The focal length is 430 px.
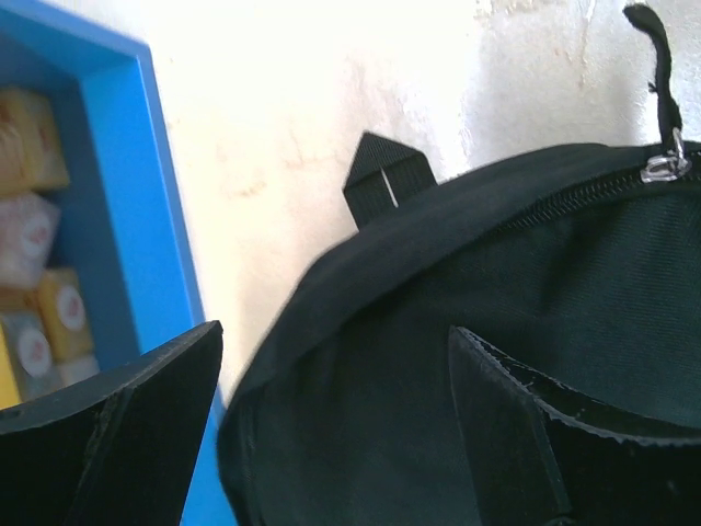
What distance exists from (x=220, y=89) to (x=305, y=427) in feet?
0.724

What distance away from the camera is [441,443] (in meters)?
0.150

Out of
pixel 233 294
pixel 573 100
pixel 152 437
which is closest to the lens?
pixel 152 437

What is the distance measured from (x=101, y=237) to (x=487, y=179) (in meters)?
0.287

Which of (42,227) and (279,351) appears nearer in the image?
(279,351)

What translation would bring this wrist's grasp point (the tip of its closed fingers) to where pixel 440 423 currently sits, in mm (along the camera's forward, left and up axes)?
(2, -38, -31)

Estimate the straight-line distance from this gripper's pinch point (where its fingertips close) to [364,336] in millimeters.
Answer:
29

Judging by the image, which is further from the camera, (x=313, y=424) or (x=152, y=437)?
(x=313, y=424)

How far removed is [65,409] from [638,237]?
0.497ft

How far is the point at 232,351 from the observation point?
1.018 ft

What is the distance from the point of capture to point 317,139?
0.866ft

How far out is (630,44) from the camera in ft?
0.668

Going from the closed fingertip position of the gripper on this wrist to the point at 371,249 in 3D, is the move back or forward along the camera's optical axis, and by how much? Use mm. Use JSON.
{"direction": "forward", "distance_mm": 25}

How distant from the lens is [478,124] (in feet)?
0.761

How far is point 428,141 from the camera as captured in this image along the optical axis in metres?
0.242

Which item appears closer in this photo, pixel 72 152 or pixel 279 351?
pixel 279 351

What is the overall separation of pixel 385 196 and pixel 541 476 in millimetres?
197

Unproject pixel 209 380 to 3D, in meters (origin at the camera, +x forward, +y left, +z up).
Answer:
(0.133, 0.046, -0.036)

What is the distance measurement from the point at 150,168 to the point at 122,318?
0.118 m

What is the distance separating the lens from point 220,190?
0.961 feet

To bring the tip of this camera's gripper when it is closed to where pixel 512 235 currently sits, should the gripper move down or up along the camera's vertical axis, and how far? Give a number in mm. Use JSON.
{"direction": "up", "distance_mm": 36}

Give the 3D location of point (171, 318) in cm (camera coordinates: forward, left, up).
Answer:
(31.1, 13.6, -3.8)

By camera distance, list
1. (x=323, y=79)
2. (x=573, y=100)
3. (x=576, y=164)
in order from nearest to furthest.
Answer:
(x=576, y=164)
(x=573, y=100)
(x=323, y=79)

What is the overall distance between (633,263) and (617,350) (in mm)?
30

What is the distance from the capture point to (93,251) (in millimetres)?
325

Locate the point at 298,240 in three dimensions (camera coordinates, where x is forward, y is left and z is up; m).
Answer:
(0.279, 0.039, 0.017)

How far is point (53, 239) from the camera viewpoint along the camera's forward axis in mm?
320
